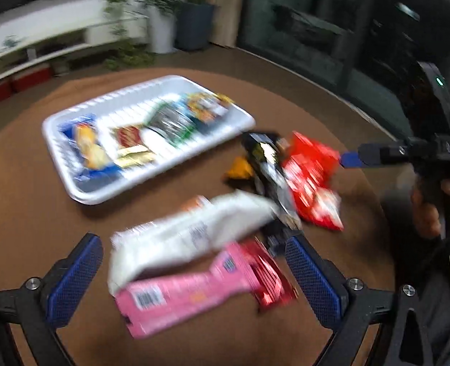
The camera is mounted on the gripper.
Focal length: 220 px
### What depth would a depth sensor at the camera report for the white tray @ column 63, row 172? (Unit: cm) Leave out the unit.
21.7

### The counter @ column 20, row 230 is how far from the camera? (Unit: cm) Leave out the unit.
18.3

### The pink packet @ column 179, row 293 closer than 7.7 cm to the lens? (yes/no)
No

